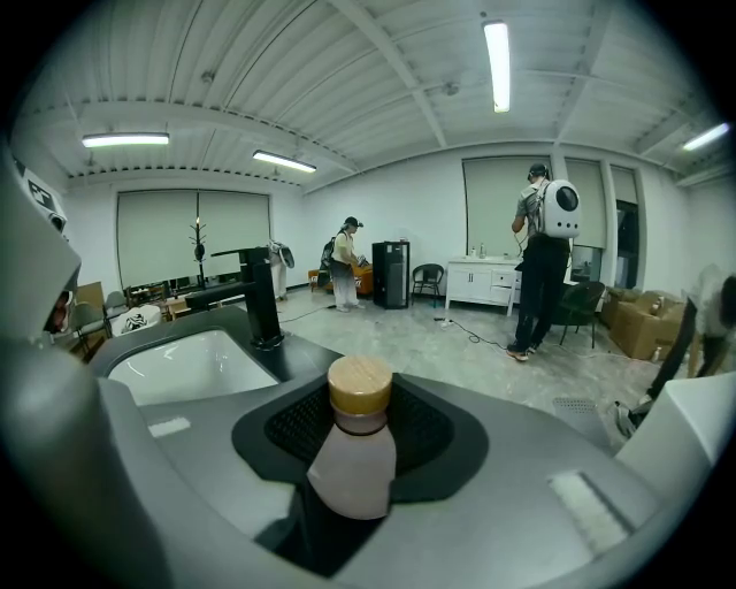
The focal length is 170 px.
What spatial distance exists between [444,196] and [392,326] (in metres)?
2.41

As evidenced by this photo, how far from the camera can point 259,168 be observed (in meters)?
2.85

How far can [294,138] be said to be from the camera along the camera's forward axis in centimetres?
206.2

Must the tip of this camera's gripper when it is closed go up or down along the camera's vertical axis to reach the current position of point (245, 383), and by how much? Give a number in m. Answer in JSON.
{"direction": "down", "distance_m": 0.115}

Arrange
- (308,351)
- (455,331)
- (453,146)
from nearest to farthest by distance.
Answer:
(308,351) → (455,331) → (453,146)

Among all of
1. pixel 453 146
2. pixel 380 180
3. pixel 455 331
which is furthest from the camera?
pixel 380 180

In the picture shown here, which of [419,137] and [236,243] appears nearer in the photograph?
[419,137]

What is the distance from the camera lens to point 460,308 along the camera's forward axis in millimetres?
2485

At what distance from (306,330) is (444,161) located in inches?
138.80

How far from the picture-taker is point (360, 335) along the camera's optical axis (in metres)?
1.90

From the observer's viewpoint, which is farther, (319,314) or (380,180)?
(380,180)

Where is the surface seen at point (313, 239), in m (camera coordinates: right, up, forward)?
(-1.467, 1.390, 4.507)

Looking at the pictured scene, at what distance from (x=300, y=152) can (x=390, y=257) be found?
8.366ft

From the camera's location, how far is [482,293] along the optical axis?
87.87 inches

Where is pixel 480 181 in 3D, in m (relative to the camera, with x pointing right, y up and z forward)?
(1.898, 1.854, 2.347)

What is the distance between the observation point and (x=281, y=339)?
0.32 m

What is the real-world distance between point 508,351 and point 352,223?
2.38 m

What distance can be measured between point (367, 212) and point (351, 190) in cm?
70.3

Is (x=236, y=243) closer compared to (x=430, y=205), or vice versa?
(x=430, y=205)

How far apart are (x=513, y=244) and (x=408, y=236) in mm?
1835

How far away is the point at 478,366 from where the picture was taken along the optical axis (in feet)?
3.95

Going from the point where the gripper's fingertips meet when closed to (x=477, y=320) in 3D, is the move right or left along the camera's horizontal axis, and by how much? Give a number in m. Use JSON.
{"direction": "right", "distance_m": 1.436}

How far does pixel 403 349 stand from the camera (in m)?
1.57

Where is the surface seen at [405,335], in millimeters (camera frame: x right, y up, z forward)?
(410, -480, 1832)

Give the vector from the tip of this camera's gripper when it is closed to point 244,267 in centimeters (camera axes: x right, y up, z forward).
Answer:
(-21.2, 9.5, 16.5)

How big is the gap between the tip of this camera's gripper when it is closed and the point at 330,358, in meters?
0.18

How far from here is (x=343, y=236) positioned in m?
2.31
